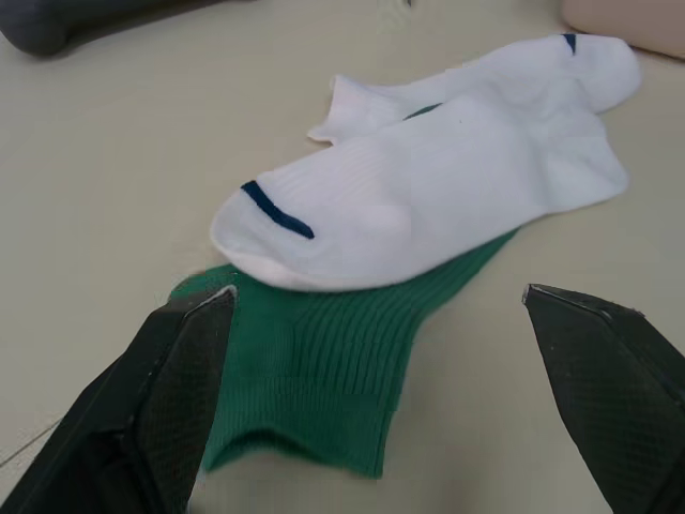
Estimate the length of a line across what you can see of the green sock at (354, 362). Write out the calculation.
Physical size ≈ 6.5 cm
Edges: (346, 293), (367, 475)
Apparent size = √((367 − 346)² + (475 − 293)²) = 183 px
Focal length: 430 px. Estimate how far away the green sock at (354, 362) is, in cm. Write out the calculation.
Distance from the camera = focal length × physical size ÷ apparent size = 430 × 6.5 ÷ 183 = 15.3 cm
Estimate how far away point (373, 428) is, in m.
0.137
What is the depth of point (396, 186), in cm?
20.6
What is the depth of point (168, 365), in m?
0.065
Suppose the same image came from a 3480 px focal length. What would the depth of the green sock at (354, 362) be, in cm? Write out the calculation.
Distance from the camera = focal length × physical size ÷ apparent size = 3480 × 6.5 ÷ 183 = 123.6 cm
